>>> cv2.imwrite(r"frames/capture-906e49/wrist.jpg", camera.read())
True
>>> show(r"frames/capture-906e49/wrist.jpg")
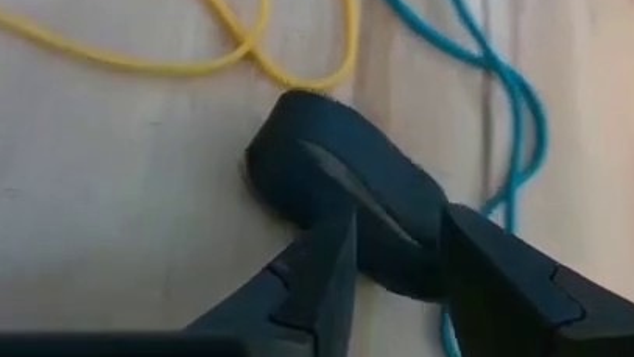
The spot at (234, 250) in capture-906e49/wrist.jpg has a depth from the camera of 11 cm.
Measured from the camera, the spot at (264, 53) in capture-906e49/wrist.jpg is 12 cm away.
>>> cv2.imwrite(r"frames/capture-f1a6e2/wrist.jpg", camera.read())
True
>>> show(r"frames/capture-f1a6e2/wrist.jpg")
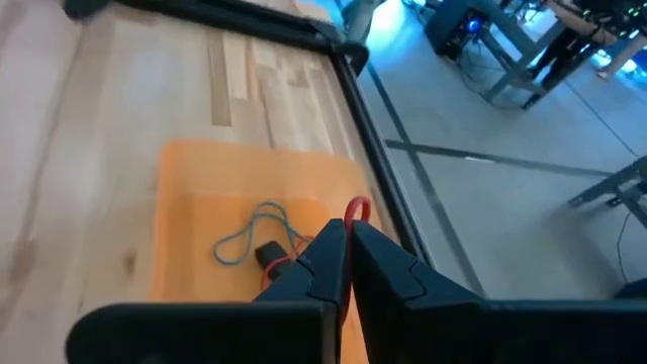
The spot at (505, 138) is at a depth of 275 cm.
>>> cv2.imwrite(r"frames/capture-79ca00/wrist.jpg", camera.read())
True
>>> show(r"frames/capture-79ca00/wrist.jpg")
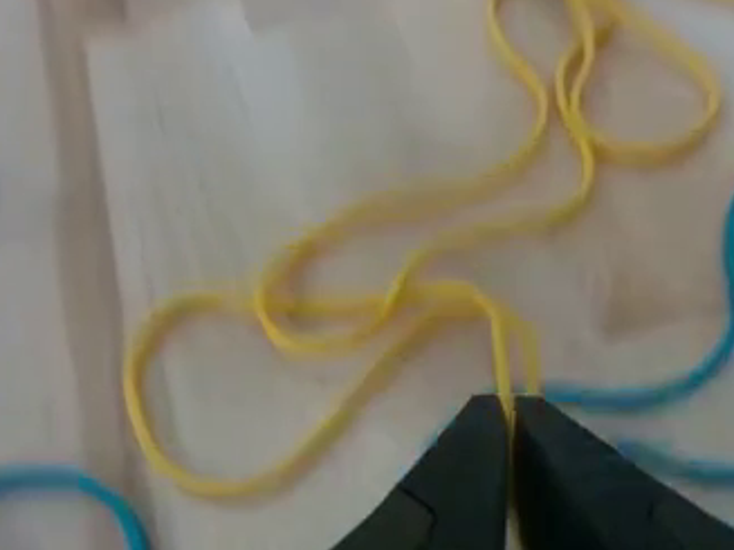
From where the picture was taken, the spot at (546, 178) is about 16 cm away.
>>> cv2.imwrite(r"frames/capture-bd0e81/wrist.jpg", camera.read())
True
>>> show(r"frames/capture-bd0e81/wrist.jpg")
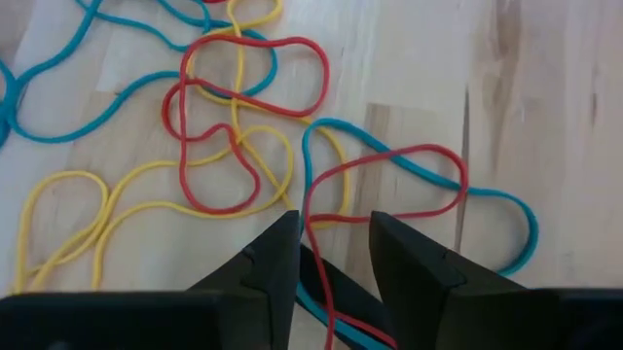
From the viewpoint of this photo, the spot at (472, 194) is 13 cm away.
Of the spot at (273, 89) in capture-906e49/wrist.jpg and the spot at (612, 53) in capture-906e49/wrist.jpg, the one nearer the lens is the spot at (273, 89) in capture-906e49/wrist.jpg.
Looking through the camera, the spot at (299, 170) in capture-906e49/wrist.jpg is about 10 cm away.
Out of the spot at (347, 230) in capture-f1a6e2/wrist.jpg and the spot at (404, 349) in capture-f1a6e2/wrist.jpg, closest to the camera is the spot at (404, 349) in capture-f1a6e2/wrist.jpg.
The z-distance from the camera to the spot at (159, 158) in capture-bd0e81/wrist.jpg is 14 cm.
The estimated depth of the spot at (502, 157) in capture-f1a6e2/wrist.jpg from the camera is 252 cm.
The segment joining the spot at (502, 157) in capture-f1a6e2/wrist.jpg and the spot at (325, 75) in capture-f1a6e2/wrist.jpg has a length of 242 cm.
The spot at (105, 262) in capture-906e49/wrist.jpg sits 10 cm from the camera.
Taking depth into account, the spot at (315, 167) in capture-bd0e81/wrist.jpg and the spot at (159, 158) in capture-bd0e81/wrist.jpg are 7 cm apart.
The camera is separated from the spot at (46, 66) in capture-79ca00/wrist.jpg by 21 cm.
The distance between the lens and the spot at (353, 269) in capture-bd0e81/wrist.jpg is 13 cm.
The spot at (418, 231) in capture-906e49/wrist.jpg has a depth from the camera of 10 cm.
